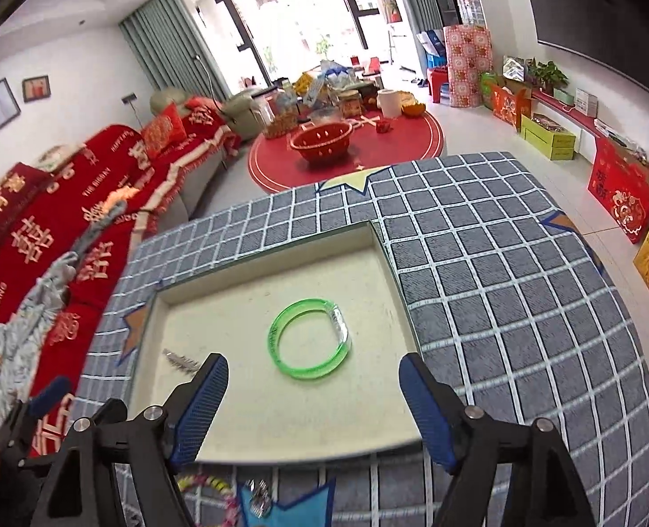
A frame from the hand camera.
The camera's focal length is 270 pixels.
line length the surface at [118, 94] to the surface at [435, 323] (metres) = 3.254
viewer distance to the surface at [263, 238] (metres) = 0.368
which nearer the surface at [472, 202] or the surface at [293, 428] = surface at [293, 428]
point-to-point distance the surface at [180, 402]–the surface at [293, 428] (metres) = 0.148
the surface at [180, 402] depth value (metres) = 0.071
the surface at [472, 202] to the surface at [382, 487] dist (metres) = 0.322
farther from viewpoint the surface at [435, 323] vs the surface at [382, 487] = surface at [435, 323]
